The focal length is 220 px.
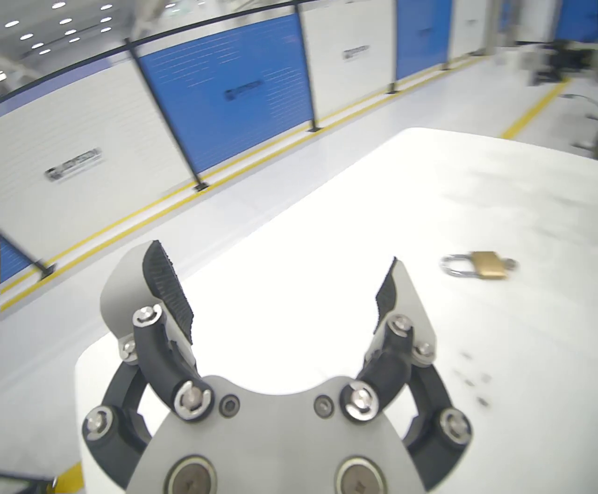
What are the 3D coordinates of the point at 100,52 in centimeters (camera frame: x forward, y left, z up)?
(133.7, 121.8, 131.2)

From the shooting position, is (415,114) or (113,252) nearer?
(113,252)

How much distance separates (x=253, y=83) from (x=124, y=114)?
105.4cm

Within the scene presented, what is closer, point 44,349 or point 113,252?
point 44,349

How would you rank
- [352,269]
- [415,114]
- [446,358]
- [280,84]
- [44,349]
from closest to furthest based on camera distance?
1. [446,358]
2. [352,269]
3. [44,349]
4. [280,84]
5. [415,114]

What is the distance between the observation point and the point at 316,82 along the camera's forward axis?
2171 millimetres

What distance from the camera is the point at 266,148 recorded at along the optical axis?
2.226 m

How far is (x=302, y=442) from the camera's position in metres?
0.050

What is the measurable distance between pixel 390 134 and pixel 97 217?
8.476 ft

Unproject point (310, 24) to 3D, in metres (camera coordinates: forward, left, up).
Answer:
(1.864, -0.243, 1.993)

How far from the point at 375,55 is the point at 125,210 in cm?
301.6

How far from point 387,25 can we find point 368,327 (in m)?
3.375

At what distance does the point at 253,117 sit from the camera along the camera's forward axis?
2008 mm

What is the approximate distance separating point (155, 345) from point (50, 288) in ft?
7.148

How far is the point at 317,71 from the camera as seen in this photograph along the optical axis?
2.125 metres

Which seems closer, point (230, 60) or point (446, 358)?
point (446, 358)

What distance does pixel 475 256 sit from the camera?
0.991 ft

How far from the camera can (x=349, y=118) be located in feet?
8.079

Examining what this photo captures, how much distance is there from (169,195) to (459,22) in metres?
4.391

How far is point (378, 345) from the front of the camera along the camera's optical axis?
8.1cm

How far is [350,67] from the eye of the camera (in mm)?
2285

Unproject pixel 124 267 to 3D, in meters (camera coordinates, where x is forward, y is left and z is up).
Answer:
(0.090, 0.065, -0.008)

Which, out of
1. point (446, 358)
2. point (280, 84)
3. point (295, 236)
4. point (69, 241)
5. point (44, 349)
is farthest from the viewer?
point (280, 84)
